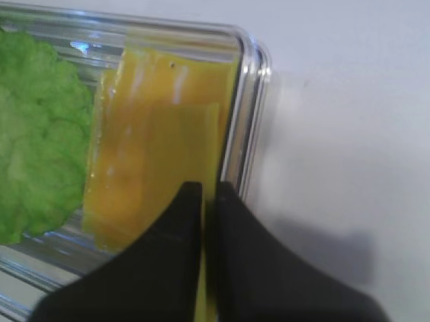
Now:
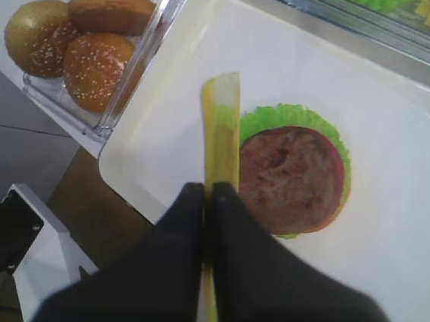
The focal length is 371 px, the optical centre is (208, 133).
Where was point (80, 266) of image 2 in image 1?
out of view
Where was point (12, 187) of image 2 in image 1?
out of view
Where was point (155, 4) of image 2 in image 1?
out of view
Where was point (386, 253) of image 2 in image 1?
out of view
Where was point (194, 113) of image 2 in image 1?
out of view
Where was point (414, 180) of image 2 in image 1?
out of view
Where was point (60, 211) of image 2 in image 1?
out of view
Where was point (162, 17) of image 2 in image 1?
out of view
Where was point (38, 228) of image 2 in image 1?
out of view
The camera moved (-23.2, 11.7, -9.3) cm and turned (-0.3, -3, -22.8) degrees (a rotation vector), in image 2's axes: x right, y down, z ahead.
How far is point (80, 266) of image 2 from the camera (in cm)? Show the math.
Match in image 1: out of view, so can't triangulate
Estimated depth ≈ 56.1 cm
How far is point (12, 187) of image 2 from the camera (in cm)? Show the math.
Match in image 1: out of view, so can't triangulate
Estimated depth ≈ 55.6 cm
